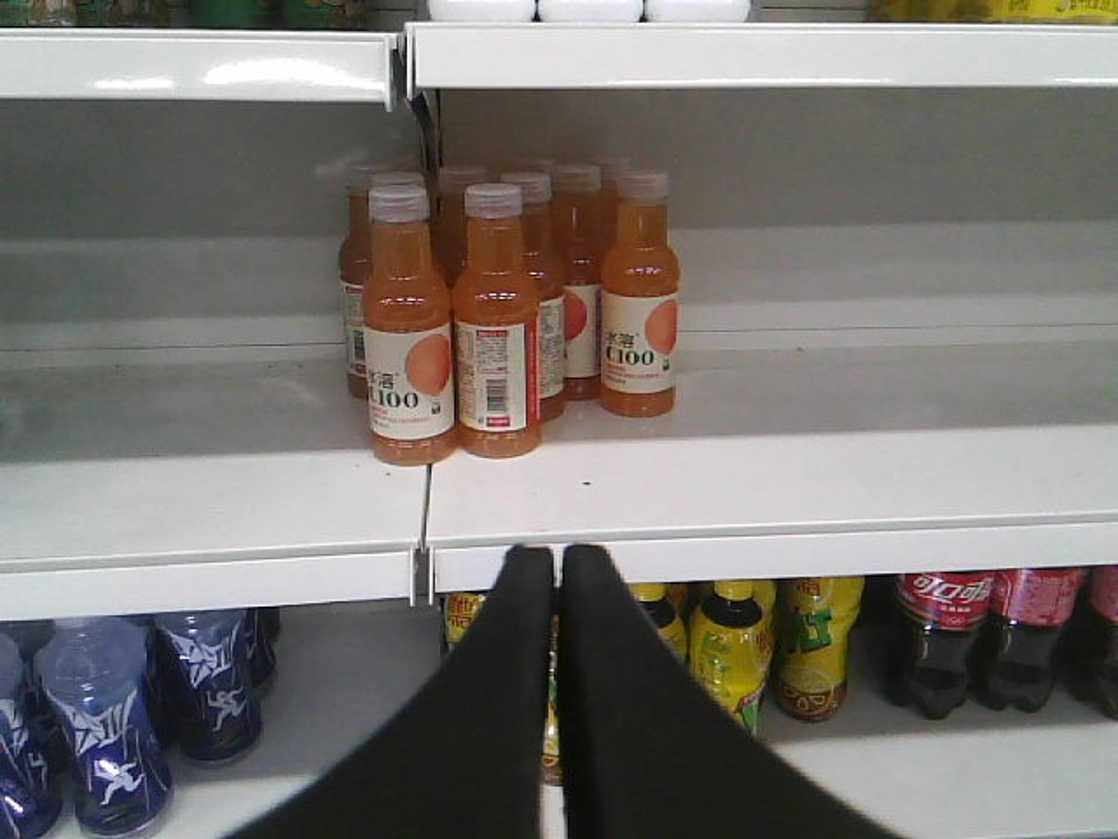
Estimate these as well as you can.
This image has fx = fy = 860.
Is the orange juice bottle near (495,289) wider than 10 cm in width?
Nope
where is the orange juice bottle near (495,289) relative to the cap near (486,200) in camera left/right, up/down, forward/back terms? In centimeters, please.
0.5 cm right, then 5.9 cm down, then 1.5 cm forward
